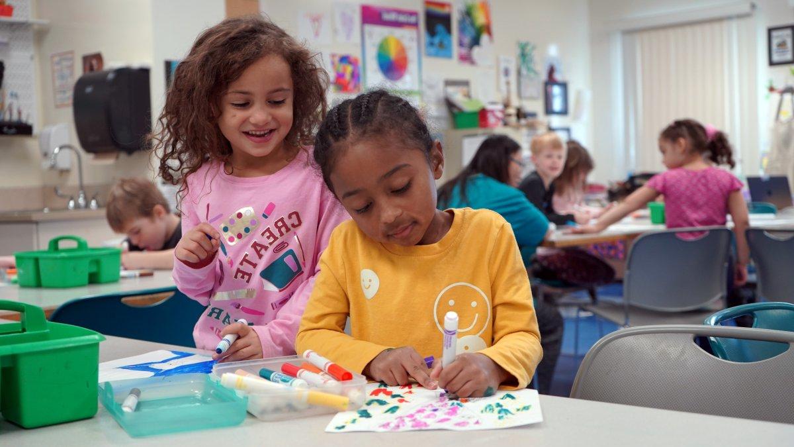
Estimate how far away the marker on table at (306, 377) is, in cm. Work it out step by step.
Endpoints: (280, 367), (337, 387)
Actual size: about 7.7 cm
Apparent size = sqrt((337 - 280)^2 + (387 - 367)^2) = 60 px
Focal length: about 800 px
Distance = focal length * actual size / apparent size = 800 * 7.7 / 60 = 102.7 cm
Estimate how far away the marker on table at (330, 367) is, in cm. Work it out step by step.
Endpoints: (302, 353), (351, 380)
Actual size: about 7.3 cm
Apparent size = sqrt((351 - 302)^2 + (380 - 353)^2) = 56 px
Distance = focal length * actual size / apparent size = 800 * 7.3 / 56 = 104.3 cm
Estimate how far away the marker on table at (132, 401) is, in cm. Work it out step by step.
Endpoints: (138, 388), (126, 412)
Actual size: about 3.3 cm
Apparent size = sqrt((138 - 126)^2 + (412 - 388)^2) = 27 px
Distance = focal length * actual size / apparent size = 800 * 3.3 / 27 = 97.8 cm
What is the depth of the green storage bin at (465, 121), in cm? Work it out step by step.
Endpoints: (452, 120), (479, 120)
Actual size: about 22.0 cm
Apparent size = 479 - 452 = 27 px
Distance = focal length * actual size / apparent size = 800 * 22.0 / 27 = 651.9 cm
